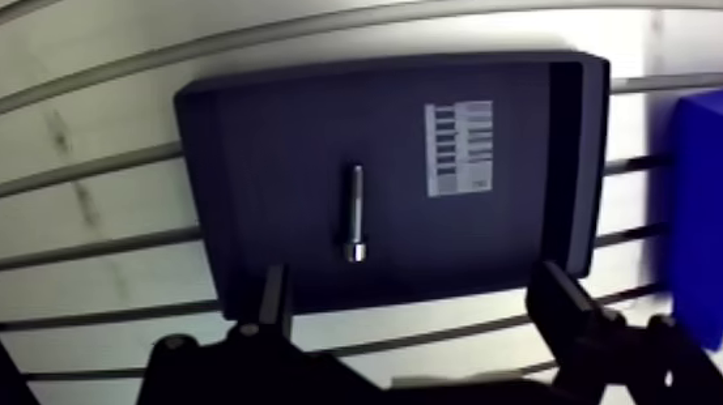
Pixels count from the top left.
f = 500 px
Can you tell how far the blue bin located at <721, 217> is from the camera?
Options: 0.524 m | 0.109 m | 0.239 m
0.239 m
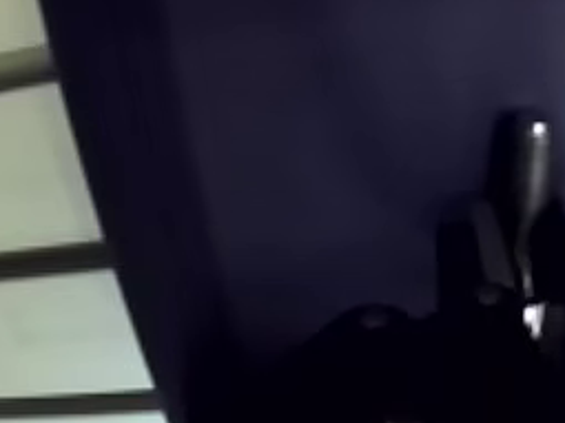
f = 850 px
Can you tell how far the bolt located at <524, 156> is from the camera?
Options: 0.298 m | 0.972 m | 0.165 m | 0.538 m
0.165 m
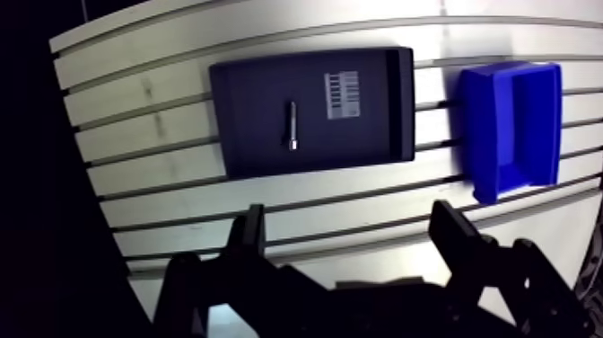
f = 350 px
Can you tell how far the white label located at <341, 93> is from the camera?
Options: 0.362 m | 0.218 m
0.362 m
